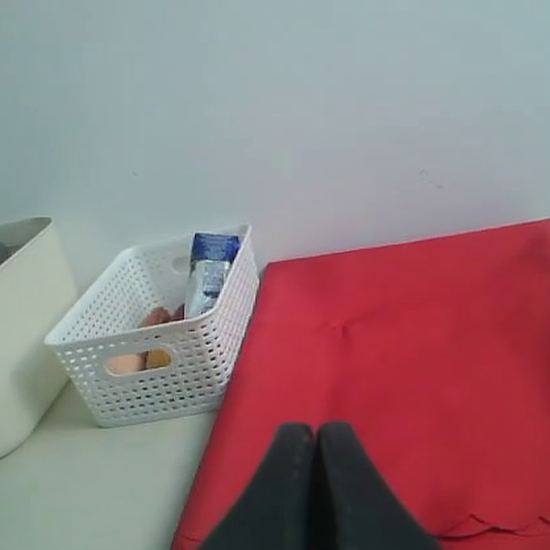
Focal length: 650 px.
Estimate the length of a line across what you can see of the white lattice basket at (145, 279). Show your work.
Physical span: about 17.1 cm
Opposite edges: (55, 351), (250, 314)
Apparent span = sqrt((250 - 55)^2 + (351 - 314)^2) = 198 px
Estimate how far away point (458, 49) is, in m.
0.613
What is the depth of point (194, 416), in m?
0.543
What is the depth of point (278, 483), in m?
0.092
